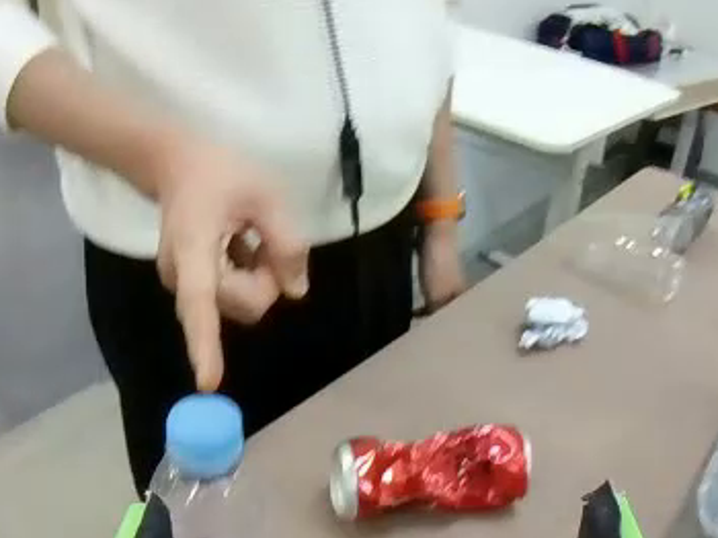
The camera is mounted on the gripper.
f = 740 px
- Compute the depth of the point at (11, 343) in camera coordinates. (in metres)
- About 2.030 metres.
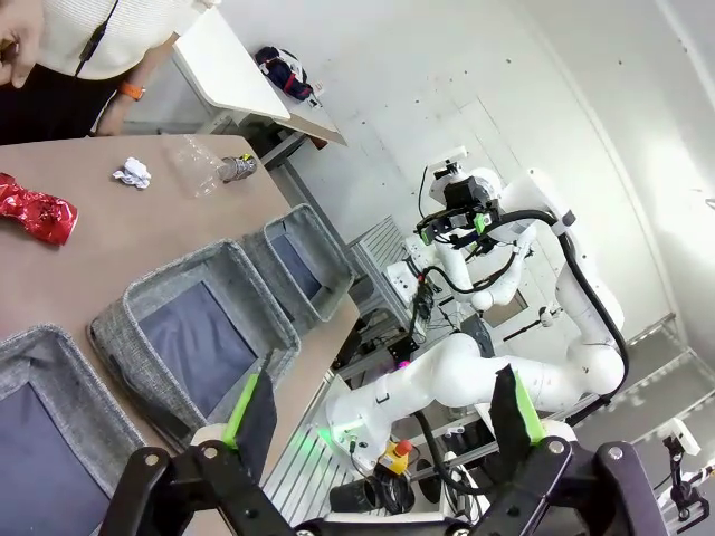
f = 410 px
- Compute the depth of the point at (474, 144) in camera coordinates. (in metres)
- About 3.385 metres.
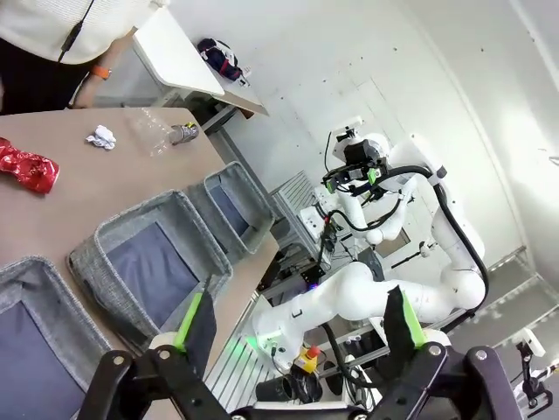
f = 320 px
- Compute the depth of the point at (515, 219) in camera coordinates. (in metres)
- About 3.174 metres.
